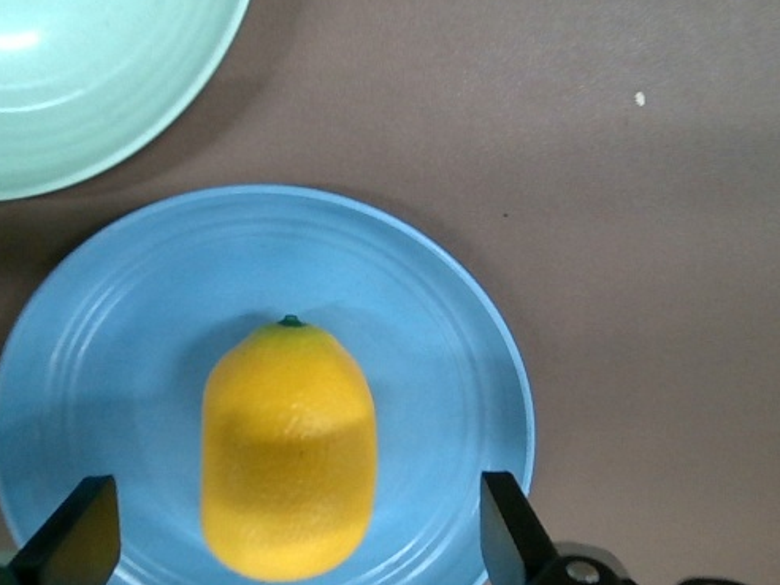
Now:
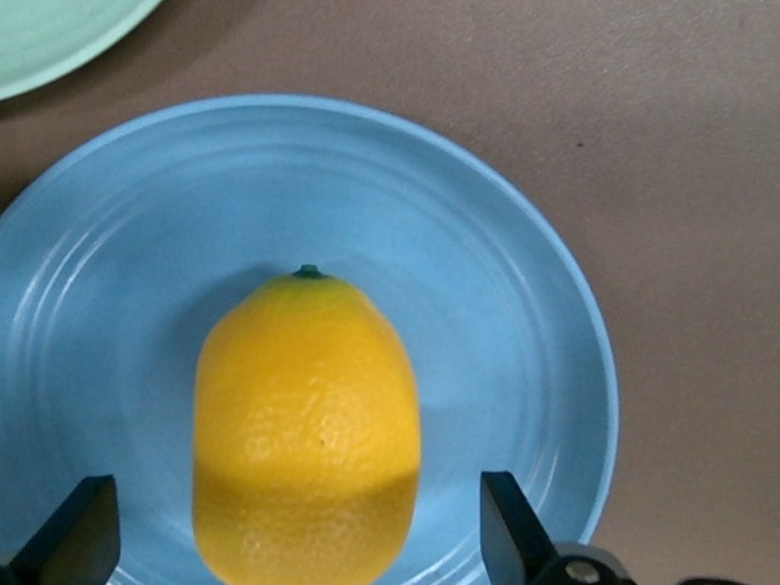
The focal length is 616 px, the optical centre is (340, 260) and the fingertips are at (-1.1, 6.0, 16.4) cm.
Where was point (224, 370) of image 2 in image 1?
[226, 398]
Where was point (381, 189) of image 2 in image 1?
[348, 252]
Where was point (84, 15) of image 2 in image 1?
[115, 118]
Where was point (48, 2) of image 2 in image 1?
[84, 108]
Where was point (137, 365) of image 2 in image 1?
[151, 392]
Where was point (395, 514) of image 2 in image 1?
[357, 506]
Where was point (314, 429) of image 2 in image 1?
[295, 442]
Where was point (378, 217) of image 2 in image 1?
[346, 274]
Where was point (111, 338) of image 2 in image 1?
[131, 370]
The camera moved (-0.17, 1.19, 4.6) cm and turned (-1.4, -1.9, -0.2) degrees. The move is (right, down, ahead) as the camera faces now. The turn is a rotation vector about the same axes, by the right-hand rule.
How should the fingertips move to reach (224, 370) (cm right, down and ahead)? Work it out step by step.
Match in image 1: (226, 398)
Lens distortion: small
With the camera's turn undone = (226, 398) rotated by (1.4, 1.9, 0.2) degrees = (247, 381)
Shift in x = 247 - 224 = 23 px
Pixels from centre = 247 - 340 = -93 px
Depth = (focal length * move right - pixels from centre * move ahead) / shift = (616 * (-0.17) - (-93) * 4.6) / 23 = (-104.72 - (-427.8)) / 23 = 323.08 / 23 = 14.0 cm
Right of the camera = (x - centre x) * depth / focal length = (224 - 340) * 14.0 / 616 = -2.6 cm
Down from the camera = (y - centre y) * depth / focal length = (370 - 260) * 14.0 / 616 = 2.5 cm
Offset = (right, down, depth) - fingertips = (-2.6, 2.5, 14.0) - (-1.1, 6.0, 16.4) = (-1.5, -3.5, -2.4) cm
Between the fingers? no
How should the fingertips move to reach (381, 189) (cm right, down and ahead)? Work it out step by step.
Match in image 1: (348, 252)
Lens distortion: small
With the camera's turn undone = (348, 252) rotated by (1.4, 1.9, 0.2) degrees = (369, 237)
Shift in y = 237 - 189 = 48 px
Pixels from centre = 237 - 260 = -23 px
Depth = (focal length * move down - pixels from centre * move ahead) / shift = (616 * 1.19 - (-23) * 4.6) / 48 = (733.04 - (-105.8)) / 48 = 838.84 / 48 = 17.5 cm
Right of the camera = (x - centre x) * depth / focal length = (381 - 340) * 17.5 / 616 = 1.2 cm
Down from the camera = (y - centre y) * depth / focal length = (189 - 260) * 17.5 / 616 = -2.0 cm
Offset = (right, down, depth) - fingertips = (1.2, -2.0, 17.5) - (-1.1, 6.0, 16.4) = (2.3, -8.0, 1.1) cm
Between the fingers? no
